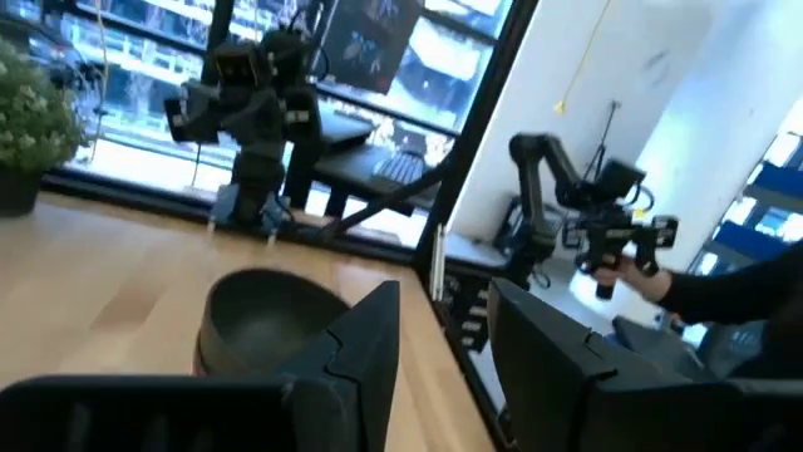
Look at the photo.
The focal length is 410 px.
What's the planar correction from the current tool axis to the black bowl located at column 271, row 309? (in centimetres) 14.2 cm to the left / 15.3 cm down
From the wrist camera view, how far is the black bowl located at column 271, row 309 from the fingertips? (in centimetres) about 32.5 cm
